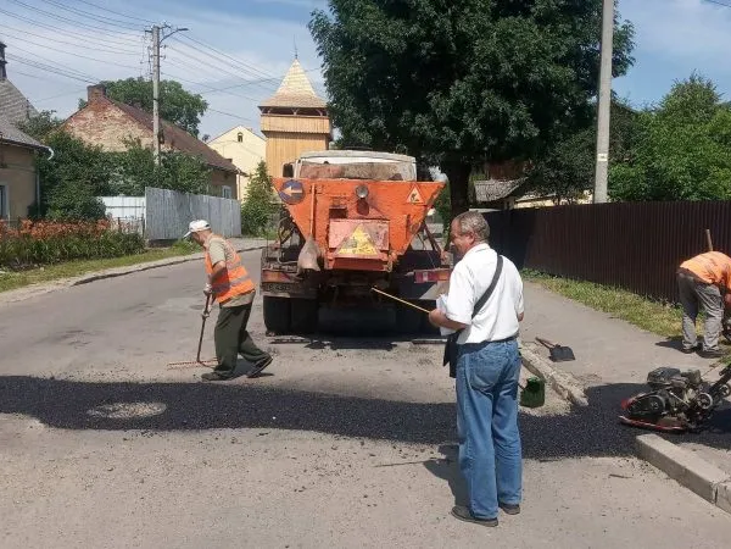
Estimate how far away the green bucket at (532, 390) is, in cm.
691.4
